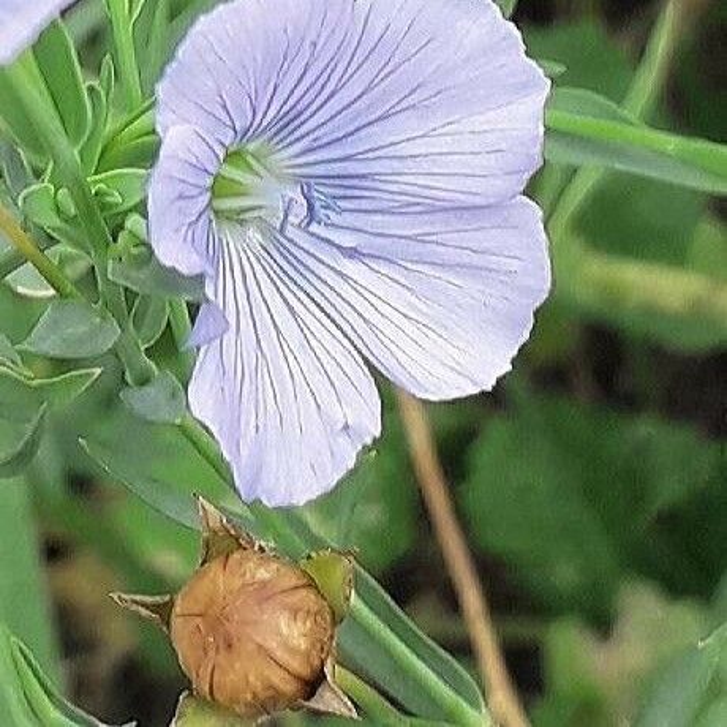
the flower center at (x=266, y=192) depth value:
0.10 m.
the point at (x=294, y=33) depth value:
0.10 m.
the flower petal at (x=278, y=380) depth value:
0.10 m.
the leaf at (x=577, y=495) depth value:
0.16 m.
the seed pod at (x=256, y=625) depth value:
0.10 m.
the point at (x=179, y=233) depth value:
0.09 m.
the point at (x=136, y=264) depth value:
0.10 m.
